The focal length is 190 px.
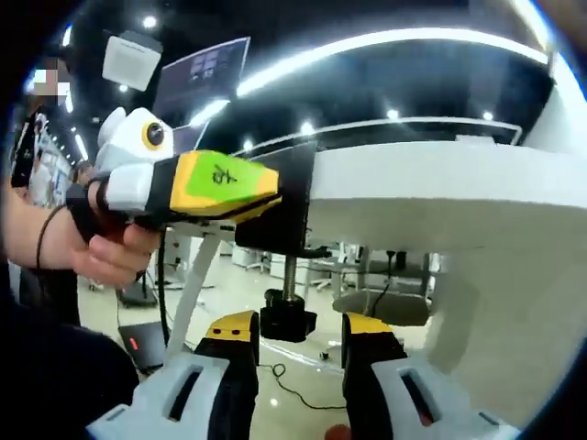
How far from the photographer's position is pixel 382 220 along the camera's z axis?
0.384 feet

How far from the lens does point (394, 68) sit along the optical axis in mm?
1772

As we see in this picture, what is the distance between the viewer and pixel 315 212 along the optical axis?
0.381ft

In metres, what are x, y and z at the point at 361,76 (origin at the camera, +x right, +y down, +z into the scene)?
(0.840, -2.041, 2.095)

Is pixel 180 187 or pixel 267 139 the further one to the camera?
pixel 267 139

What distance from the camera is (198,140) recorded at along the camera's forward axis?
0.697 meters

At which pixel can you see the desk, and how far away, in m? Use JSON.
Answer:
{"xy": [431, 197], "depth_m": 0.062}

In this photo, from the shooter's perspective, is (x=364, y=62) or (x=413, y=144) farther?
(x=364, y=62)

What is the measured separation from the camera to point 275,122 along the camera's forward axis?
347.3 cm

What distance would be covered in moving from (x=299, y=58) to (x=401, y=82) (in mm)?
1501

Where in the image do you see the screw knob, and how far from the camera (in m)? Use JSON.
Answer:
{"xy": [287, 323], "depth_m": 0.102}

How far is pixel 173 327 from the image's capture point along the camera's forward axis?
519 millimetres

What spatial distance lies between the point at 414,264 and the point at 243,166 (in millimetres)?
1286

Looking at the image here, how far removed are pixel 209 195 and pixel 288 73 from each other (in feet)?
10.052

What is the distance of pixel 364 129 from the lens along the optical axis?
3.147 metres

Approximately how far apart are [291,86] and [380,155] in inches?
126.19

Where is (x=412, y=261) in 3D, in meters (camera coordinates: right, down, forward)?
(0.708, 0.267, 1.088)

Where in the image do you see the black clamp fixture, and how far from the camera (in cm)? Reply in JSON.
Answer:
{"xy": [286, 206], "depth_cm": 9.3}

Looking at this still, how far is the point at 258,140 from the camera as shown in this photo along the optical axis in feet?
13.743

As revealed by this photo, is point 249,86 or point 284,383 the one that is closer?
point 284,383
